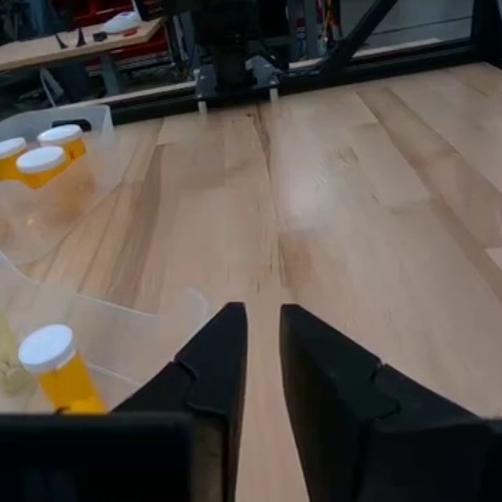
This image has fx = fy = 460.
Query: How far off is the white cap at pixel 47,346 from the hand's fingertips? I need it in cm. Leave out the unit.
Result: 14.9
